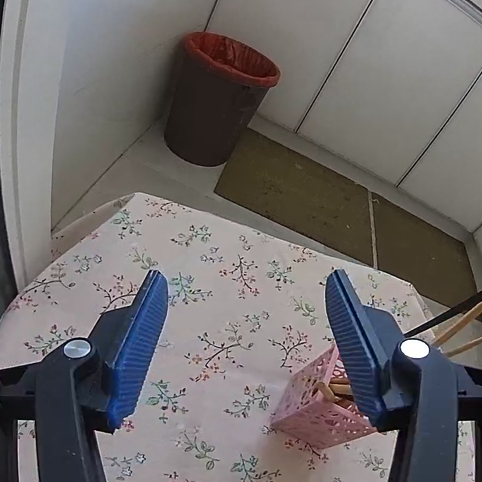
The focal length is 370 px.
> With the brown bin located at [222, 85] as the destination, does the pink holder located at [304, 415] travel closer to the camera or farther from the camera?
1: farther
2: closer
1: farther
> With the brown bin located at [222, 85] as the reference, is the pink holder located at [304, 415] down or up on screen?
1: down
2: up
1: down
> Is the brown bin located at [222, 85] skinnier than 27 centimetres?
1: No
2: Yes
2: Yes
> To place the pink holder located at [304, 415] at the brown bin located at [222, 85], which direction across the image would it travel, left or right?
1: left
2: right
1: left
